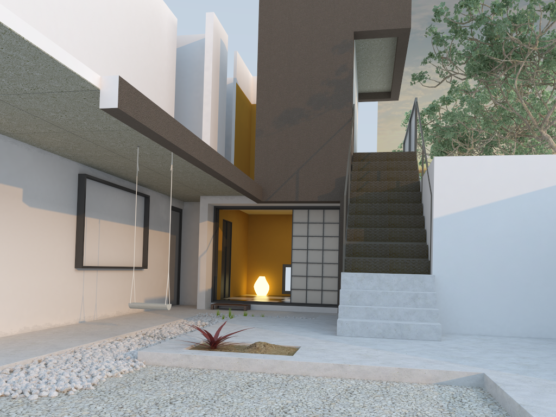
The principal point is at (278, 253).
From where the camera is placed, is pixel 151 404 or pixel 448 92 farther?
pixel 448 92

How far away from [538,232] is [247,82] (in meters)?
8.31

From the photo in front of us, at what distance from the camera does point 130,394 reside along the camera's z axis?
3236mm

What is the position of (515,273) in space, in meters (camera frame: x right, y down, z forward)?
(2.92, 0.25, 5.91)

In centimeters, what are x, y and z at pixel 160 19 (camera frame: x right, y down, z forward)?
(-219, -436, 892)

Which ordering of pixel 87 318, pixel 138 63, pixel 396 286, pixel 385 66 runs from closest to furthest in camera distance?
pixel 396 286
pixel 87 318
pixel 138 63
pixel 385 66

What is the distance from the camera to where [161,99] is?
9028mm

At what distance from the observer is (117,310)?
7597 mm

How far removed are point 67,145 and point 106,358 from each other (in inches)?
106

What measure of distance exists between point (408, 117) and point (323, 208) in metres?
6.41

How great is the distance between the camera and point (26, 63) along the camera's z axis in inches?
130

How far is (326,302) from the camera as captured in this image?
9.24 meters

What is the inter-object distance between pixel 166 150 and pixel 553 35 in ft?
22.0

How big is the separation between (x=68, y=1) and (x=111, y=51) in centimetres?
108

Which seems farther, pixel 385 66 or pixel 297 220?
pixel 385 66

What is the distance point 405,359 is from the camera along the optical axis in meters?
4.16

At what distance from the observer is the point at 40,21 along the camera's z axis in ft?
18.8

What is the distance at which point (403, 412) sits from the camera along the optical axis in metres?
2.97

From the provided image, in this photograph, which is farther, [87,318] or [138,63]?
[138,63]

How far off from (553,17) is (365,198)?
3559 millimetres

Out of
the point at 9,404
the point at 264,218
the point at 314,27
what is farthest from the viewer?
the point at 264,218

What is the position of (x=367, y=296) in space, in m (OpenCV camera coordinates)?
(1.10, 0.52, 5.88)

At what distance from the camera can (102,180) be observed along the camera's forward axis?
6902mm
